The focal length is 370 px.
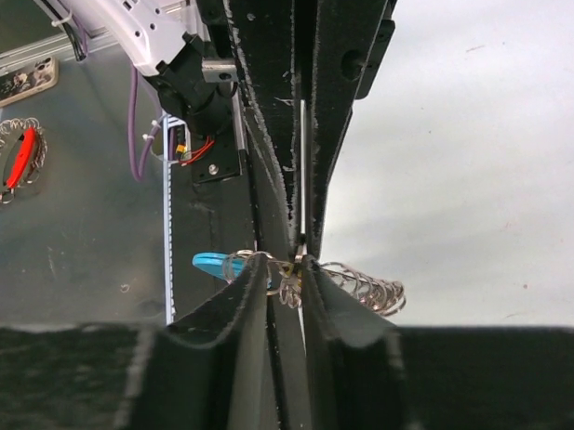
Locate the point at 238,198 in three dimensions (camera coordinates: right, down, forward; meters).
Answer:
(-0.067, -0.023, 0.504)

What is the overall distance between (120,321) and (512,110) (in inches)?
22.73

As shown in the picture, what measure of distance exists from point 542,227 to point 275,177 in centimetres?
38.6

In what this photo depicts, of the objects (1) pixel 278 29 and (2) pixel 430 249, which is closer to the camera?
(1) pixel 278 29

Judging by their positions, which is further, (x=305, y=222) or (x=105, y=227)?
(x=105, y=227)

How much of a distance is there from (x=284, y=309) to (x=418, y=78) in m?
0.37

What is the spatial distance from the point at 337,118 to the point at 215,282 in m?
0.37

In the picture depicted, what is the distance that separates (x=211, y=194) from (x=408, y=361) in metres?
0.50

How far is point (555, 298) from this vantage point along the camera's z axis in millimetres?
373

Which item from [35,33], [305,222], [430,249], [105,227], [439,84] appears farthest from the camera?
[35,33]

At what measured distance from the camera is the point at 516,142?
0.45 metres

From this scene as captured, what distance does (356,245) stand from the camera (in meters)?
0.44

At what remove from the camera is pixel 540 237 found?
398mm

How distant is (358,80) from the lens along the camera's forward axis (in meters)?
0.13

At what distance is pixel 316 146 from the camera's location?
139 mm

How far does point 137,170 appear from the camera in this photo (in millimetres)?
563

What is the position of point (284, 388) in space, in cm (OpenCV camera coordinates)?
(-0.3, 19.3, 40.0)

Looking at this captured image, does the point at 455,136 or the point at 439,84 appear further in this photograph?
the point at 439,84

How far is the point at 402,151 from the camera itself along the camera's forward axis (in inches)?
18.71

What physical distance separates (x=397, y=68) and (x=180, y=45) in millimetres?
304

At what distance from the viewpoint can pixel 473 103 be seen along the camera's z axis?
0.48 meters

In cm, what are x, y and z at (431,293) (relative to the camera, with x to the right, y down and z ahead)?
(16.0, 8.8, 40.2)

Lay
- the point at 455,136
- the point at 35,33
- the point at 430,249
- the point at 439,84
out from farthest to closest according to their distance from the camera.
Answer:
the point at 35,33 → the point at 439,84 → the point at 455,136 → the point at 430,249
